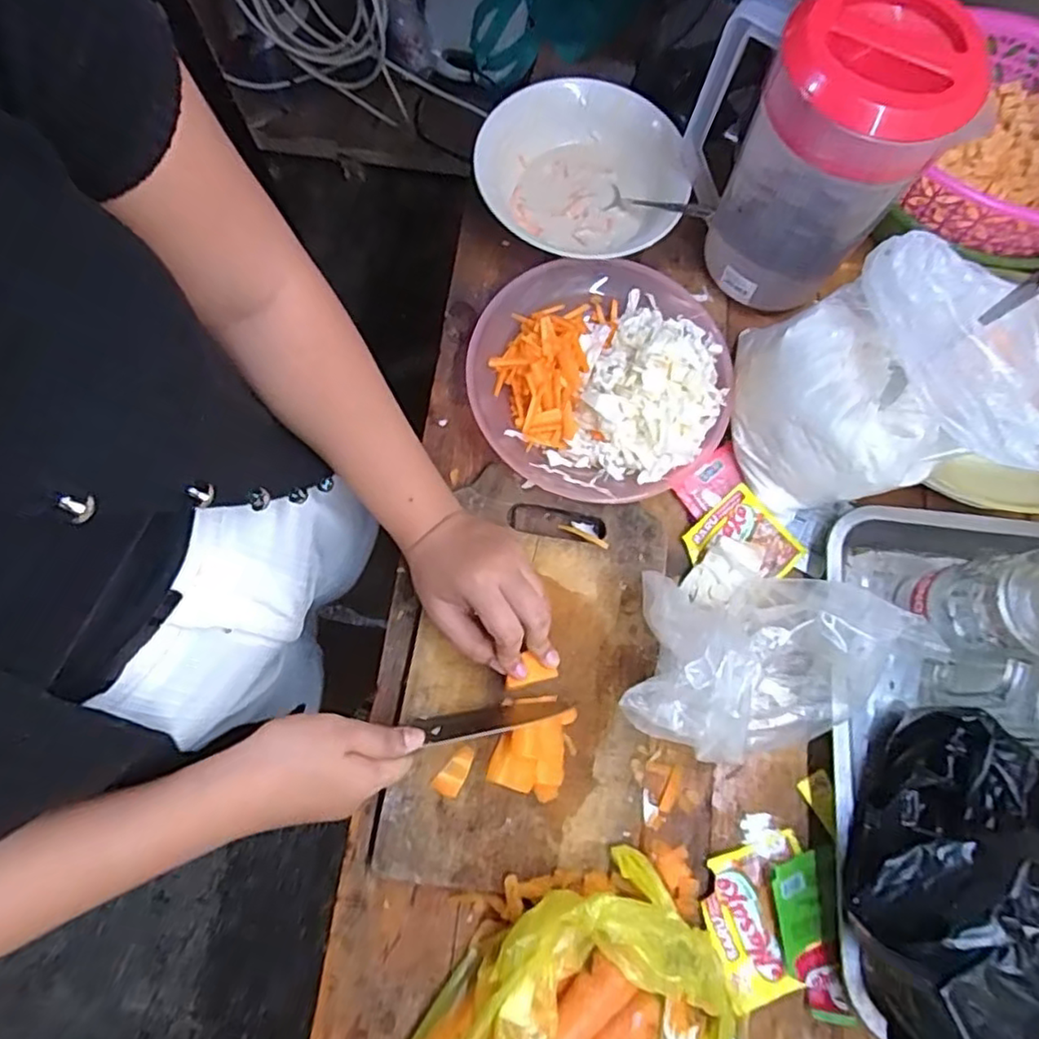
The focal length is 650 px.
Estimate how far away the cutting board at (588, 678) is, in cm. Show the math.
Endpoints: (501, 464), (456, 888)
Physical size ≈ 31.5 cm
Apparent size = √((501 − 456)² + (888 − 464)²) = 426 px
Distance = focal length × physical size / apparent size = 650 × 31.5 / 426 = 48.1 cm
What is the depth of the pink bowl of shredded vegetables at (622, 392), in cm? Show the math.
Endpoints: (466, 382), (732, 382)
Physical size ≈ 22.2 cm
Apparent size = 732 − 466 = 266 px
Distance = focal length × physical size / apparent size = 650 × 22.2 / 266 = 54.2 cm
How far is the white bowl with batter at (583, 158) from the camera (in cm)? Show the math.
Endpoints: (473, 171), (692, 171)
Physical size ≈ 19.8 cm
Apparent size = 692 − 473 = 219 px
Distance = focal length × physical size / apparent size = 650 × 19.8 / 219 = 58.8 cm
